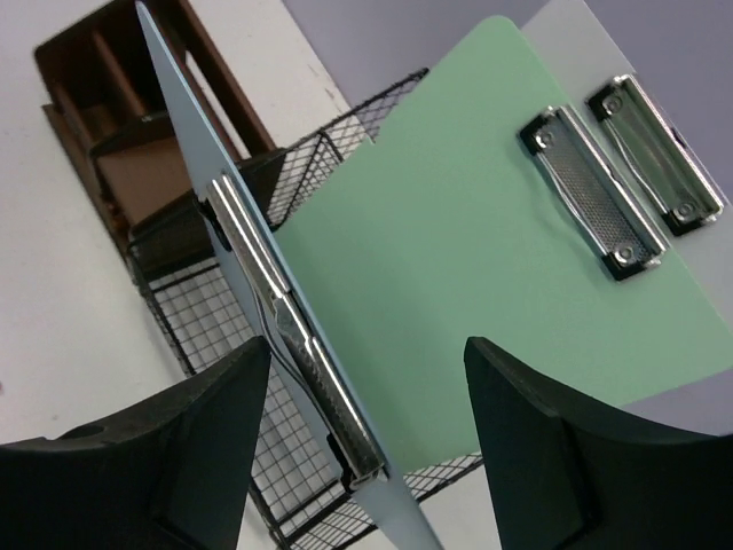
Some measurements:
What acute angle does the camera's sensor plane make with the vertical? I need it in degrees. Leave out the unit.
61
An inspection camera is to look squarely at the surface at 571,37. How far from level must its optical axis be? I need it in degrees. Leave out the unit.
21
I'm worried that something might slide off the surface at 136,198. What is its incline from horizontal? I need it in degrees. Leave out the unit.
1
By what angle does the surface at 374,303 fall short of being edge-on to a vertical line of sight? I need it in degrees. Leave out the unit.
26
